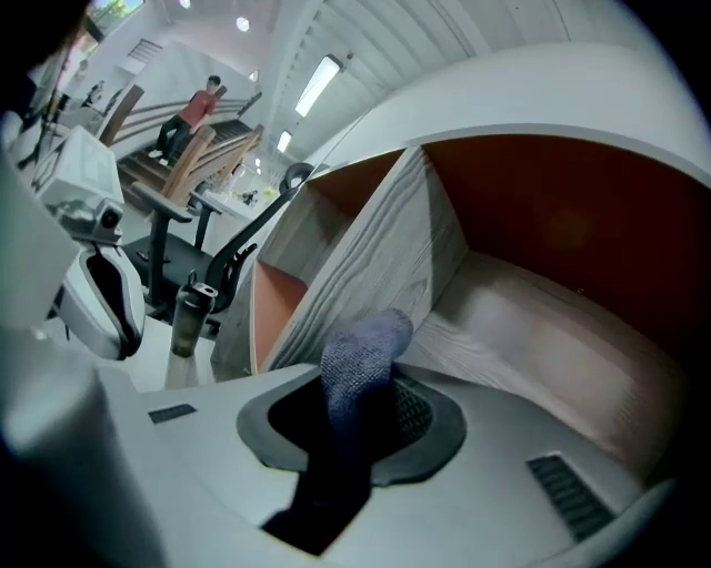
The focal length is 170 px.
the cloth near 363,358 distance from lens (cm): 7
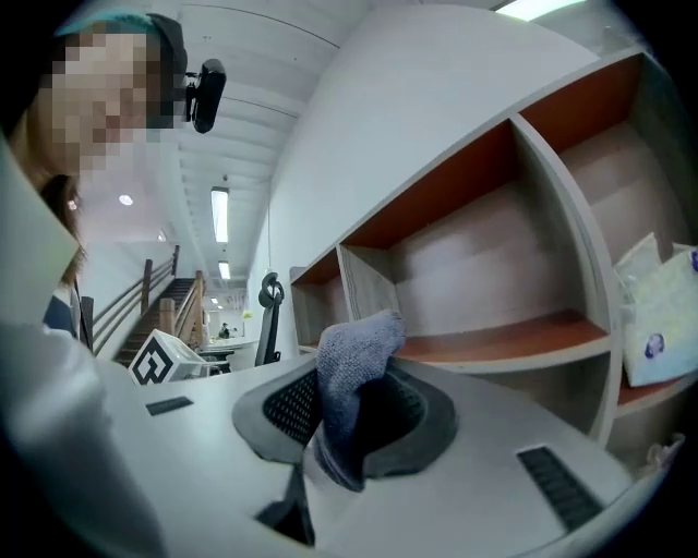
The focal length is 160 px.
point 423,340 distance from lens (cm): 27
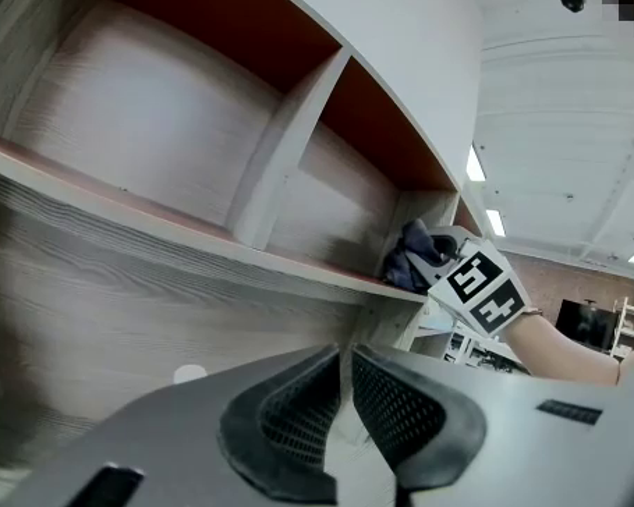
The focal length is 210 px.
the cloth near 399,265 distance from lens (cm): 34
